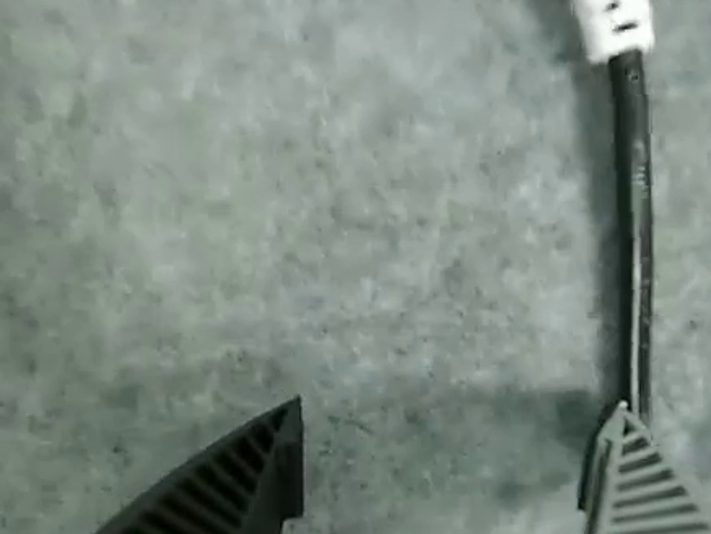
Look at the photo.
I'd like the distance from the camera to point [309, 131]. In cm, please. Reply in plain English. Somewhere near 13.2 cm.
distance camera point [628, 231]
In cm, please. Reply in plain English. Close to 11.8 cm.
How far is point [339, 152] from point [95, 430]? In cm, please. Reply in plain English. About 7.1 cm, straight-line.
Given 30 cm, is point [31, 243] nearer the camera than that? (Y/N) Y.
